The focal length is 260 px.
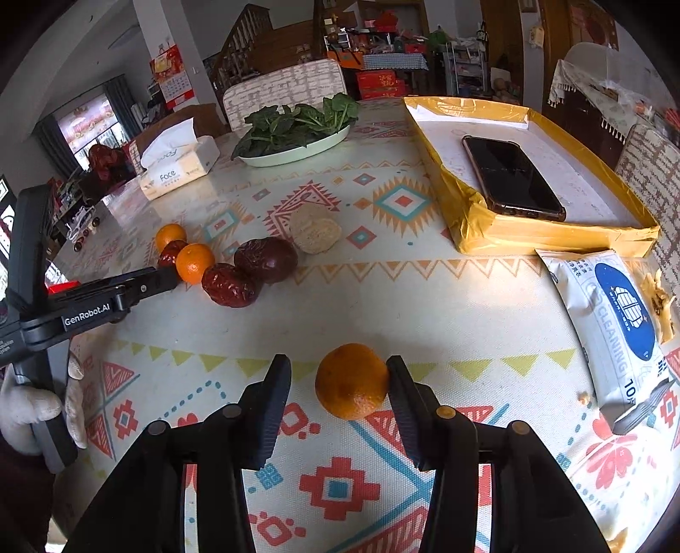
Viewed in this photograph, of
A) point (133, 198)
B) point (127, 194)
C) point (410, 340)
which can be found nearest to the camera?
point (410, 340)

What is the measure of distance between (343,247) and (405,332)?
82 millimetres

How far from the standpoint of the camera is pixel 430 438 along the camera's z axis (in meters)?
0.063

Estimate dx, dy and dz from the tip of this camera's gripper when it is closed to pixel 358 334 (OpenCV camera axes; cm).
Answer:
(1.1, -1.4, 1.6)

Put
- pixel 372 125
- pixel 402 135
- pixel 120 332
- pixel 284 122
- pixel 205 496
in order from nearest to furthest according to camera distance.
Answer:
pixel 205 496 → pixel 120 332 → pixel 284 122 → pixel 402 135 → pixel 372 125

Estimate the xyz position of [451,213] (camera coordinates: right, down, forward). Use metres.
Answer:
(0.080, -0.056, 0.162)

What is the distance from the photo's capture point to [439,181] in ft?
0.560

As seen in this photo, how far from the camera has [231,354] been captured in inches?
6.03

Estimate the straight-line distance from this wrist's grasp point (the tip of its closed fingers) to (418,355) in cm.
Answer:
4.2

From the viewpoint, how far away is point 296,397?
0.129 meters

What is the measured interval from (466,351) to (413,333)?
0.103ft

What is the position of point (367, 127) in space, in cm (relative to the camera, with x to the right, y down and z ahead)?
(4.9, -25.8, 34.4)

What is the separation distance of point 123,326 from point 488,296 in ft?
1.012

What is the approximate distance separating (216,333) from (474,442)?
0.536ft

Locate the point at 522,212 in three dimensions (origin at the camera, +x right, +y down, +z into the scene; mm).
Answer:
(149, -65, 161)

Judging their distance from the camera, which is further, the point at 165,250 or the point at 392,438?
the point at 165,250

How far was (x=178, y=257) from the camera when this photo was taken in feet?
0.605

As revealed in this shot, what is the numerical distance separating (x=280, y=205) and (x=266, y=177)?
84 mm

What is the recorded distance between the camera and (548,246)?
0.431 feet

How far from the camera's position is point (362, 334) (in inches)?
5.68

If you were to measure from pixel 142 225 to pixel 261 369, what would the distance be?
0.361 meters

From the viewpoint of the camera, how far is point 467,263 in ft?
0.516

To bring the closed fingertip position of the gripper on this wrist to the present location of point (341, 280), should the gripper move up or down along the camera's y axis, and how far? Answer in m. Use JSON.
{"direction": "up", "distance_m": 0.045}

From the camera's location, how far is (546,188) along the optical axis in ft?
0.555

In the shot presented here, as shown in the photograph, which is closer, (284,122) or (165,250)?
(165,250)

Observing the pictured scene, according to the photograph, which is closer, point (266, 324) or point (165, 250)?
point (266, 324)

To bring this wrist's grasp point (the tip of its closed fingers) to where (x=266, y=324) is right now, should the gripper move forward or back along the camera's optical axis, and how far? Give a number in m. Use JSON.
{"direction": "forward", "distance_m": 0.033}
